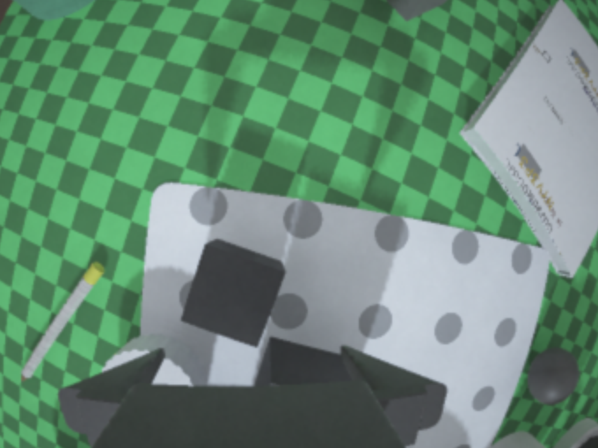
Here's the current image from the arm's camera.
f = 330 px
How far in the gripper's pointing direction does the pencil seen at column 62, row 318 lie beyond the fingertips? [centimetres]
4.1 centimetres

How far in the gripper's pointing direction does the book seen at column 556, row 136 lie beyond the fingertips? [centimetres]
2.5 centimetres

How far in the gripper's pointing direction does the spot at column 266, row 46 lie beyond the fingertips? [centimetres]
4.9 centimetres

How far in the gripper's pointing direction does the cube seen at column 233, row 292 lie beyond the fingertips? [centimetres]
0.8 centimetres

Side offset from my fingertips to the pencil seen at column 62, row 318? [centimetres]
left 12.0 centimetres

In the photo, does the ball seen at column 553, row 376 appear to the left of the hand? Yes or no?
no

